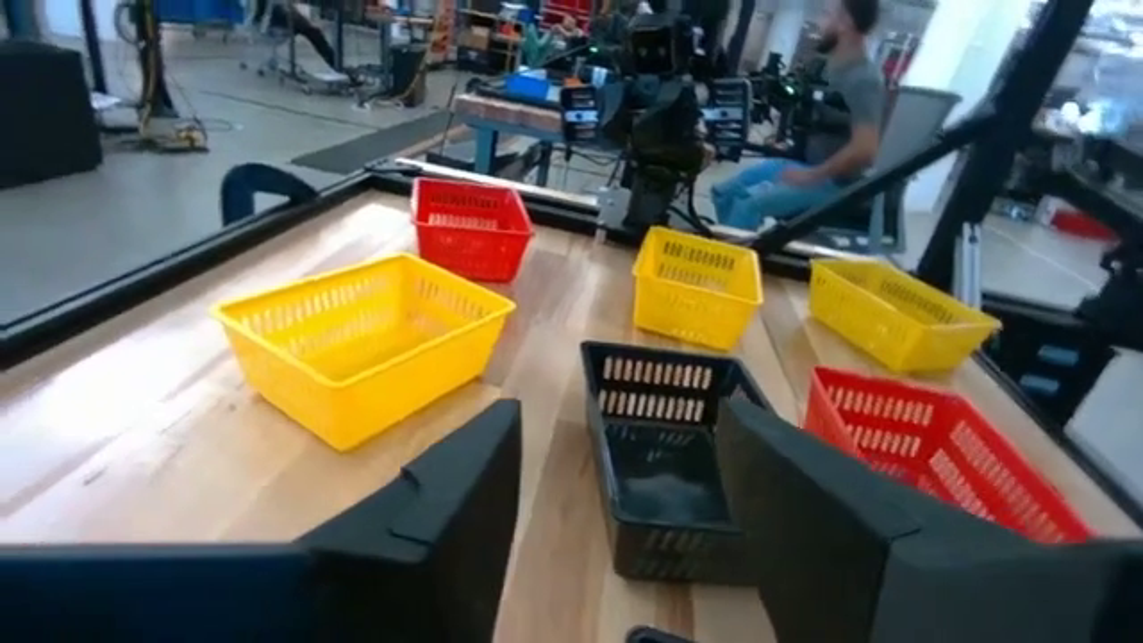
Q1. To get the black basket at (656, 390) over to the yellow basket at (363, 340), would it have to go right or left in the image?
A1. Left

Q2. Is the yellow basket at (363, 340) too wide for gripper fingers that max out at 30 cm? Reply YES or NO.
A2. NO

